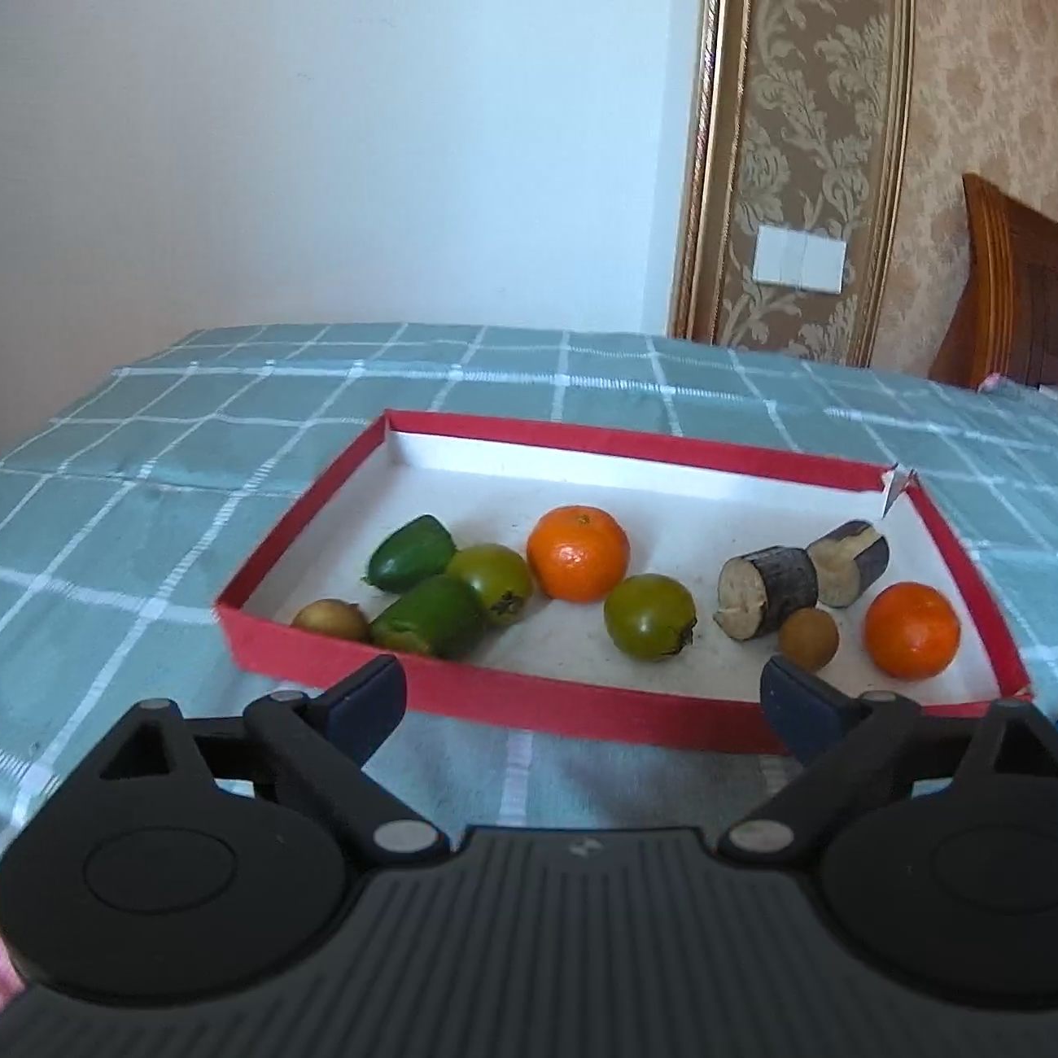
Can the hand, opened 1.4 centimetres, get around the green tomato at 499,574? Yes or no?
No.
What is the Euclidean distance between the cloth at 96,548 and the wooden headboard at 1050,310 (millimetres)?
1572 millimetres.
